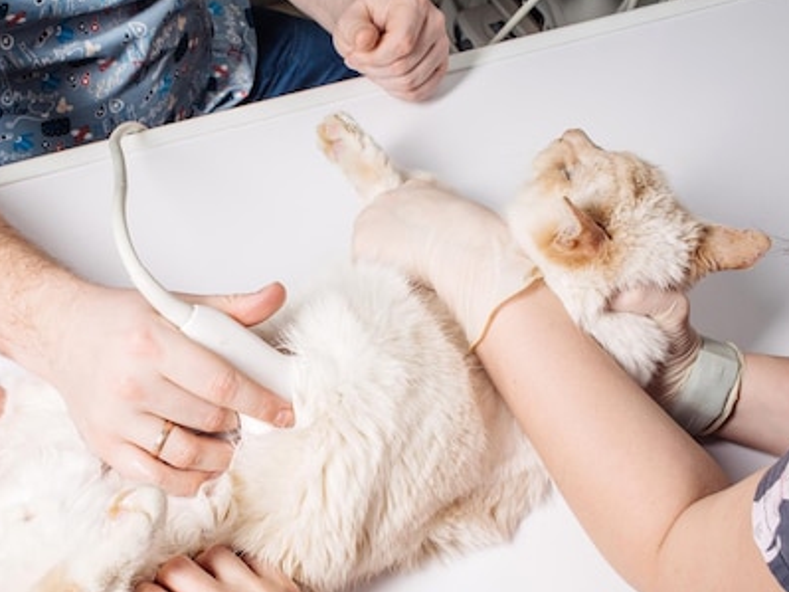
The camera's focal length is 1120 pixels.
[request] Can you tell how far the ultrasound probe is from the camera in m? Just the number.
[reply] 0.632
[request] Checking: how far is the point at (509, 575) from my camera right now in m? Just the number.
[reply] 0.680
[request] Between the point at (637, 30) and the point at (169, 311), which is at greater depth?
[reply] point at (637, 30)
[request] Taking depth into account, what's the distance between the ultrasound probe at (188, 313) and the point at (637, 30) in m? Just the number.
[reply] 0.540
